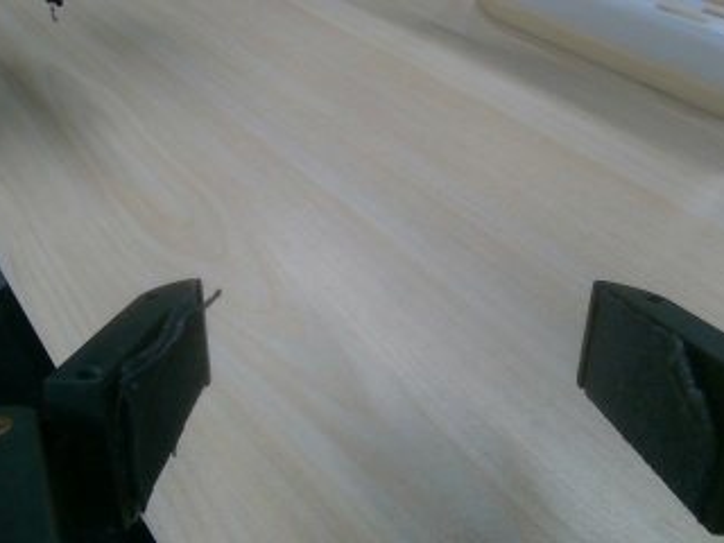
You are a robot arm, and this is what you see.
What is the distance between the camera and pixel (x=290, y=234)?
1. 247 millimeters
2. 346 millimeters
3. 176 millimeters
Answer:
3.
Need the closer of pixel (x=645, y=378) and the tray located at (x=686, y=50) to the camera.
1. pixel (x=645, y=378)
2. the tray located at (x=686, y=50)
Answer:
1.
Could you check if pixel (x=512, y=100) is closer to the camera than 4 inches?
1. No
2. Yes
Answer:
1.
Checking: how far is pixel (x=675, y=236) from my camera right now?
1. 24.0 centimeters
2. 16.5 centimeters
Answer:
2.
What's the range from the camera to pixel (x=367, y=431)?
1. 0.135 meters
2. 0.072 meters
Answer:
1.
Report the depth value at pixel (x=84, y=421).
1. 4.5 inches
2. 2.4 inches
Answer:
2.
